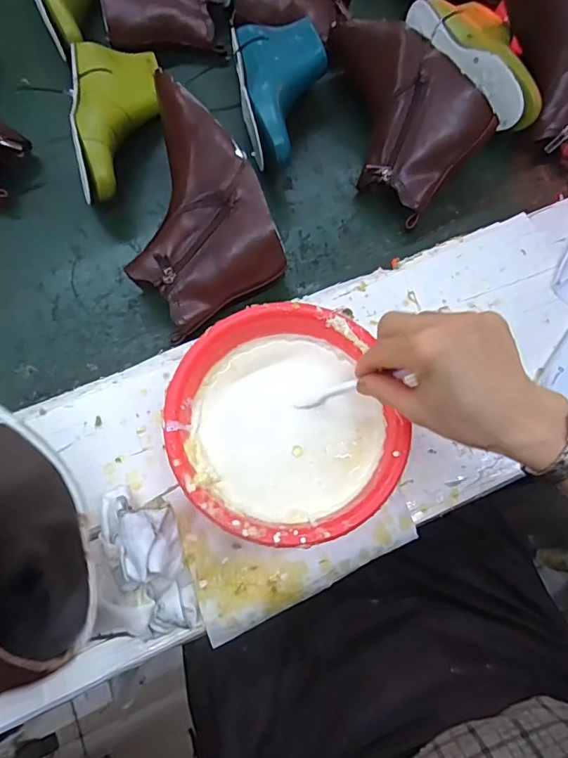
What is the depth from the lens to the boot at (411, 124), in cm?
56.3
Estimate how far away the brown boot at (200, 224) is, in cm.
50.8
